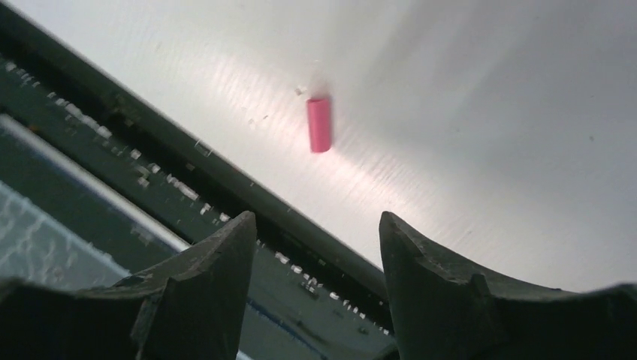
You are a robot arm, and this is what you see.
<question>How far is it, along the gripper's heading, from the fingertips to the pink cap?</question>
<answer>Approximately 0.064 m.</answer>
